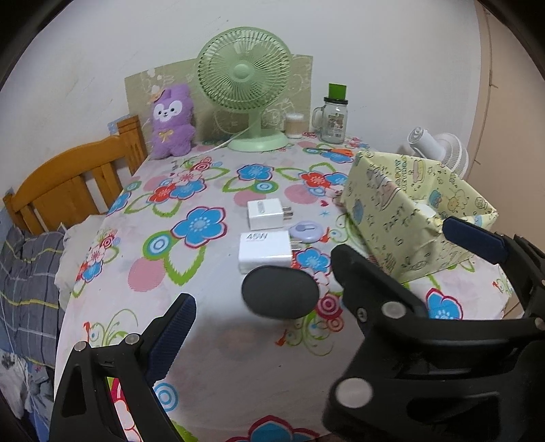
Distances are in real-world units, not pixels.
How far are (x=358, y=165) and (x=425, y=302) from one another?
0.191m

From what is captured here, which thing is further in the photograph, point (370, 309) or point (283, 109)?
point (283, 109)

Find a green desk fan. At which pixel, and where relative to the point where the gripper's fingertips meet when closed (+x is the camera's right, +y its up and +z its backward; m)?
[245, 88], offset (-0.061, 0.351, -0.230)

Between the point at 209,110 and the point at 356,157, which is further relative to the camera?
the point at 209,110

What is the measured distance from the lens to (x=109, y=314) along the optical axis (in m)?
0.178

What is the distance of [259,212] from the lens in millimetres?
273

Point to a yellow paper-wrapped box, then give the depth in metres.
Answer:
(409, 218), 0.167 metres

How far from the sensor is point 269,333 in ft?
0.591

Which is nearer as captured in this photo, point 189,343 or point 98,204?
point 189,343

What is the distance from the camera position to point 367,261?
3.01 inches

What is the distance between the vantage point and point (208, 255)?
0.250 meters

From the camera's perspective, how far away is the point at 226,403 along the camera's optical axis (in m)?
0.129

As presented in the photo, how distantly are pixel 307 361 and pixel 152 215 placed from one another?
12.58 inches

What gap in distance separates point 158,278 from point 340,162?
1.460 ft

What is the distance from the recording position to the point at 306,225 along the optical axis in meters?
0.274

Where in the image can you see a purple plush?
(172,121)

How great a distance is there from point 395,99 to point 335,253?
88.9 centimetres

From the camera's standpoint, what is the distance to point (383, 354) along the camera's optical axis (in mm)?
43

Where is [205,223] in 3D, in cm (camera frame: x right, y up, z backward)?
(-10.0, 2.0, -29.4)

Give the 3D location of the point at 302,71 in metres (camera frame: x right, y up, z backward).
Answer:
(0.090, 0.532, -0.511)

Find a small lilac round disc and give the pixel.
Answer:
[305,231]
